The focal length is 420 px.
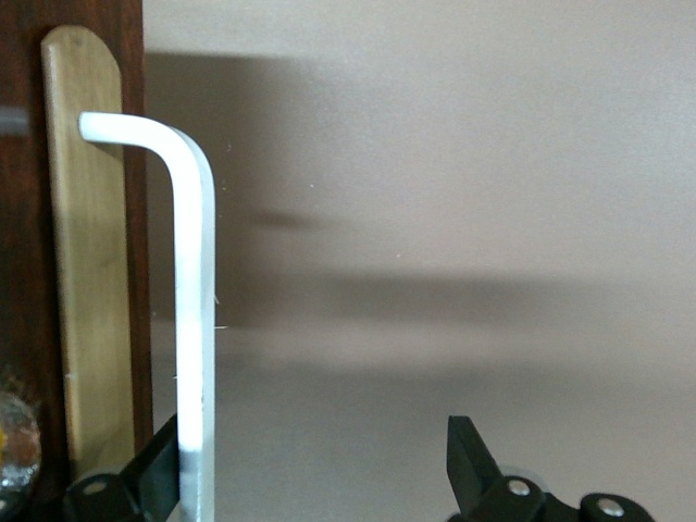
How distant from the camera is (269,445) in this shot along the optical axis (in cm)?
29.4

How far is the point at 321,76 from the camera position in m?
0.245

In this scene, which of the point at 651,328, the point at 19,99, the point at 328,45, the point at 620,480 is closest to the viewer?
the point at 19,99

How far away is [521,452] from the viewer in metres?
0.287

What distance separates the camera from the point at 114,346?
0.140m

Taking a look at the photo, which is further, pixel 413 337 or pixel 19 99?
pixel 413 337

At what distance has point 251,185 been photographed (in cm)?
25.9

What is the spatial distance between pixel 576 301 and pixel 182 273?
241 mm

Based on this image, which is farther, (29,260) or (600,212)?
(600,212)

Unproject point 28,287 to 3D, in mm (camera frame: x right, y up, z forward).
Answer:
(-91, -6, 117)

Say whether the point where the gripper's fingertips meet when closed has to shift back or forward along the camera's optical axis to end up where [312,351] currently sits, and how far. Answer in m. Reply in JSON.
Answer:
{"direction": "forward", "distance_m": 0.115}

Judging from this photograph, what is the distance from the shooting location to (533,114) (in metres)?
0.244

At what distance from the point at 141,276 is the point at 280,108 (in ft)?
0.447

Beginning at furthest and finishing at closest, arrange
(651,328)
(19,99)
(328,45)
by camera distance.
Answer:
1. (651,328)
2. (328,45)
3. (19,99)

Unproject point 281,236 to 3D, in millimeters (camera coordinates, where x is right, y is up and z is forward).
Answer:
(-44, 18, 265)

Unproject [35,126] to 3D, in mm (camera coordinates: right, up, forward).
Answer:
(-87, 38, 114)

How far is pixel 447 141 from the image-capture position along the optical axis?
24.9 cm

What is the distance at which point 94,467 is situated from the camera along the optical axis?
0.445 feet

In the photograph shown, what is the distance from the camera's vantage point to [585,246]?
0.257 metres

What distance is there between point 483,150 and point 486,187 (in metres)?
0.022

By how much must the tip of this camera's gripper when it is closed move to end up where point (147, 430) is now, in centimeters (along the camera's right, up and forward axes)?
(-7.3, -0.5, 0.8)

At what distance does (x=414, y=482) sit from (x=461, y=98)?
25.5 cm

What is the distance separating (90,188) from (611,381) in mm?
306

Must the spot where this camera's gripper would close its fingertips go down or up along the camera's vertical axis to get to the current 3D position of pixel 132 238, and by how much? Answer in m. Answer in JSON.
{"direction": "up", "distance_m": 0.072}

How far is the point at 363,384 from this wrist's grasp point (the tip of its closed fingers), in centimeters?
12.0

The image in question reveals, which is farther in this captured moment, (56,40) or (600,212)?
(600,212)

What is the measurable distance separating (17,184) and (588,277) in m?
0.282
